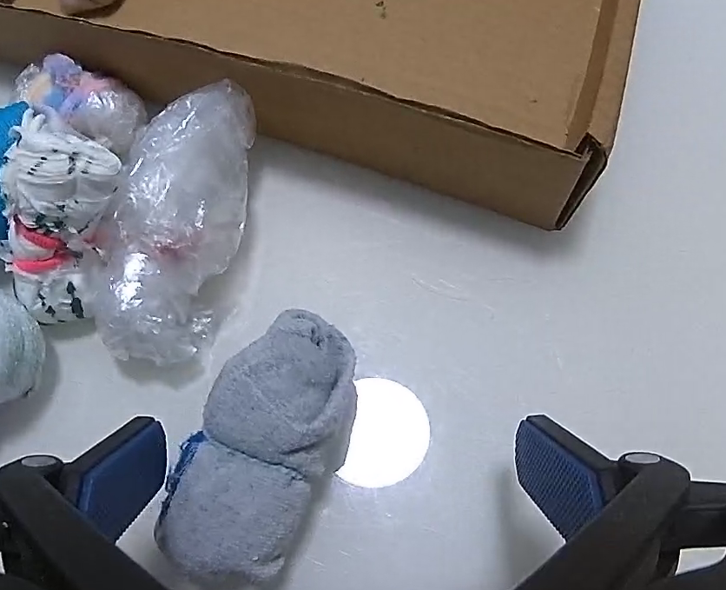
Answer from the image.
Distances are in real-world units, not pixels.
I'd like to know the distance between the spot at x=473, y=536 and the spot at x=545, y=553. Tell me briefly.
2.0cm

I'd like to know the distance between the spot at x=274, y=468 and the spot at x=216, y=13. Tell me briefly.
17.2cm

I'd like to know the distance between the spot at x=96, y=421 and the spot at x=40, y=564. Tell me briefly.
11.2cm

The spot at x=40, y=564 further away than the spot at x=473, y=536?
Nope

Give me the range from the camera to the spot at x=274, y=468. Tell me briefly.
It's roughly 14.1cm from the lens.

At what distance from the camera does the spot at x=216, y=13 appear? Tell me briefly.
It's roughly 22.5cm from the lens.

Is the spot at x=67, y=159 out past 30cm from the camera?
Nope

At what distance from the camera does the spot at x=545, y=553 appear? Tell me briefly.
I'd estimate 15.4cm.

